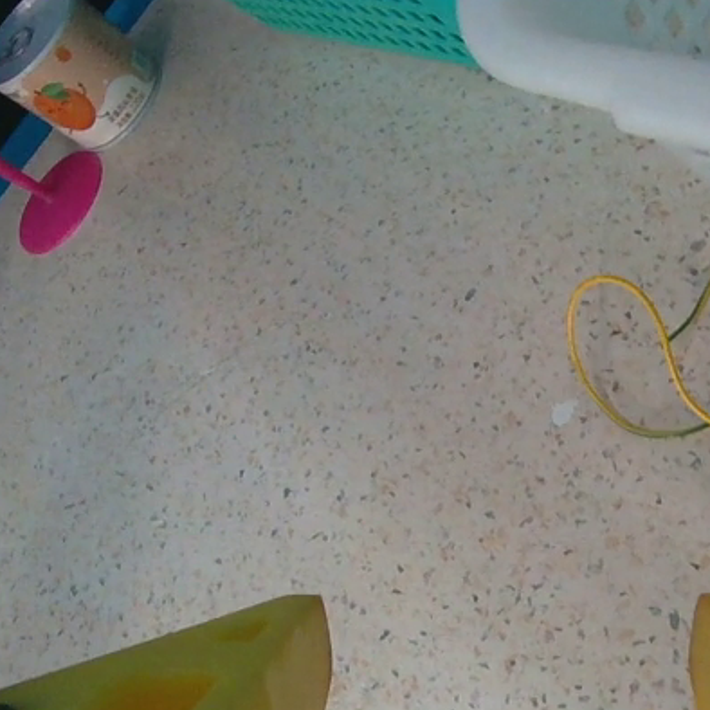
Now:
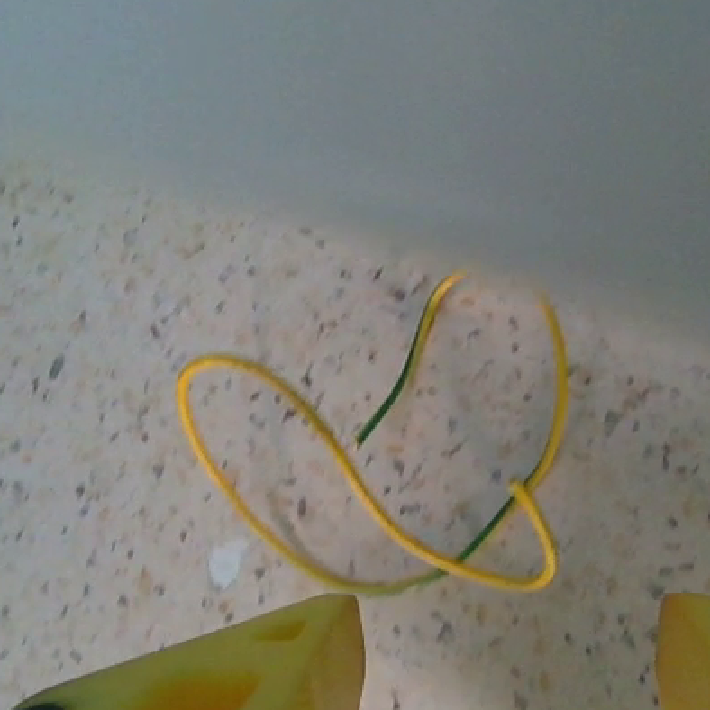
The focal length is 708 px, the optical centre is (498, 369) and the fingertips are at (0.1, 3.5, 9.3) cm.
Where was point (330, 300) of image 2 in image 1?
[649, 271]
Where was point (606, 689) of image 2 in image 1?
out of view
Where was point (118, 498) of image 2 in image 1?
[499, 370]
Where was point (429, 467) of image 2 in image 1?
[699, 370]
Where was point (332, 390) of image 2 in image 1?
[643, 322]
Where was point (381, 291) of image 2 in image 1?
[682, 269]
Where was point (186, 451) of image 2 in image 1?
[546, 348]
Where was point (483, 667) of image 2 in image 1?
out of view
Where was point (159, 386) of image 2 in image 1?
[533, 310]
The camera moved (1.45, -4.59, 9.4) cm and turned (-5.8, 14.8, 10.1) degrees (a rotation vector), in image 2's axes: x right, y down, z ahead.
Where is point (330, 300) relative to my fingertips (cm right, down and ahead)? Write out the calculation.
Match in image 1: (649, 271)
Lens distortion: small
Corrected for the turn = (649, 271) rotated by (5.8, -14.8, -10.1) degrees = (440, 190)
Shift in x = 440 - 330 = 110 px
Pixels from centre = 440 - 498 = -58 px
Depth = (focal length × move right - pixels from centre × move ahead) / shift = (708 × 1.45 - (-58) × 9.4) / 110 = (1026.6 - (-545.2)) / 110 = 1571.8 / 110 = 14.3 cm
Right of the camera = (x - centre x) × depth / focal length = (330 - 498) × 14.3 / 708 = -3.4 cm
Down from the camera = (y - centre y) × depth / focal length = (300 - 369) × 14.3 / 708 = -1.4 cm
Offset = (right, down, depth) - fingertips = (-3.4, -1.4, 14.3) - (0.1, 3.5, 9.3) = (-3.5, -4.9, 5.0) cm
Between the fingers? no
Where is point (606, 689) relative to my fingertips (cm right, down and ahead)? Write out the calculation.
Match in image 1: out of view, so can't triangulate
Depth ≈ 11.5 cm
Right of the camera = (x - centre x) × depth / focal length = (606 - 498) × 11.5 / 708 = 1.8 cm
Down from the camera = (y - centre y) × depth / focal length = (689 - 369) × 11.5 / 708 = 5.2 cm
Offset = (right, down, depth) - fingertips = (1.8, 5.2, 11.5) - (0.1, 3.5, 9.3) = (1.7, 1.7, 2.2) cm
Between the fingers? no
